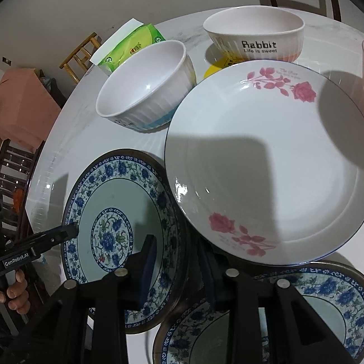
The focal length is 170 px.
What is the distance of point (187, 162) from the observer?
136 millimetres

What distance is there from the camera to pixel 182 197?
119 millimetres

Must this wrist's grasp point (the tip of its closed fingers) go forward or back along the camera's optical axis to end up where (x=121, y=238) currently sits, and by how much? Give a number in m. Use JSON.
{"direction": "forward", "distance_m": 0.036}

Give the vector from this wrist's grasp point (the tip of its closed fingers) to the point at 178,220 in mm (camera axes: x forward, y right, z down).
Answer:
(-2, 1, -17)

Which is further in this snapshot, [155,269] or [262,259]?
[155,269]

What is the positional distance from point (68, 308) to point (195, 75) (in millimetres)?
199

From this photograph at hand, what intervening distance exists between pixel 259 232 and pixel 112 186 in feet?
0.521

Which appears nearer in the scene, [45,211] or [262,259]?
[262,259]

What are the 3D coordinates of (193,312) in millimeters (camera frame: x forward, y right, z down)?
(98, 9, 94)

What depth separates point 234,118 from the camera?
0.492ft

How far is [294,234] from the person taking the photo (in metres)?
0.095

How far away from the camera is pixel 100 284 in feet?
0.206

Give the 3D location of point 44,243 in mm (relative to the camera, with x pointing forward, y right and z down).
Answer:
(142, -159, 69)

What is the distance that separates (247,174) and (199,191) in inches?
1.65

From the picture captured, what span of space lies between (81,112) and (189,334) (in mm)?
450

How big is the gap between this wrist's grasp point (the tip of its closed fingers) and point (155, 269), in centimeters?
3.6

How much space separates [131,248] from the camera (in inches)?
6.02

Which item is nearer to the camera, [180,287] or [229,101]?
[180,287]

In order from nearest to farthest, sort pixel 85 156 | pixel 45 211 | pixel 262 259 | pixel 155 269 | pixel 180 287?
pixel 262 259
pixel 180 287
pixel 155 269
pixel 85 156
pixel 45 211

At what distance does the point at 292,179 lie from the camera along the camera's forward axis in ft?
0.372

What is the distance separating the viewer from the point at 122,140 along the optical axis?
0.710ft

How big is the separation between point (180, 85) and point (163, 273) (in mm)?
158

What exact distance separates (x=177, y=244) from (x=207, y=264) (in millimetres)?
41

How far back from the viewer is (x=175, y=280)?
0.110 metres

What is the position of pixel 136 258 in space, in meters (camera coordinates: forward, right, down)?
(0.087, -0.025, 0.043)

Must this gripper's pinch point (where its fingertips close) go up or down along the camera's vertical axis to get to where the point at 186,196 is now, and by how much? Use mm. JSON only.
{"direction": "up", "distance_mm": 35}

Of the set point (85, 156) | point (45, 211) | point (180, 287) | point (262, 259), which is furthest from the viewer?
point (45, 211)
